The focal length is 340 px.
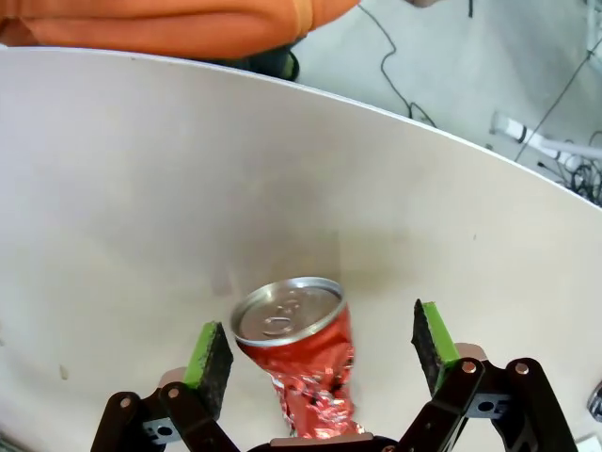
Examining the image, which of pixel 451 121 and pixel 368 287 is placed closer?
pixel 368 287

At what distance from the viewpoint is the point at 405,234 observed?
0.546 feet

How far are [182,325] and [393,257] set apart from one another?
0.114 metres

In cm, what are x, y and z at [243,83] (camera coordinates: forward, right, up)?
(13.9, -2.6, 6.5)

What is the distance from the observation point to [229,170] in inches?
5.85

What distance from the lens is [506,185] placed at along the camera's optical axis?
0.547ft

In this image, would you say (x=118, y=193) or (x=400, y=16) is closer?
(x=118, y=193)

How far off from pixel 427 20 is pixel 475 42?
0.208 m

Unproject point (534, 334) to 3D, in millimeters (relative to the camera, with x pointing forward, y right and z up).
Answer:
(202, 171, -76)

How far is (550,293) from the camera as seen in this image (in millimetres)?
193

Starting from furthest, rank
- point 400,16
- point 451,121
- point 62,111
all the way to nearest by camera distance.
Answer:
point 451,121
point 400,16
point 62,111

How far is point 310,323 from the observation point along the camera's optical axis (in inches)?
4.87

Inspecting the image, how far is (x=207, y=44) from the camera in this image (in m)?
0.149

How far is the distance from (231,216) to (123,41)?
0.104 meters

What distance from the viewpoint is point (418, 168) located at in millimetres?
158

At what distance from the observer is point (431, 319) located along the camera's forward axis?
0.124 metres

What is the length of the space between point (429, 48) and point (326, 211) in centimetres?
113.1
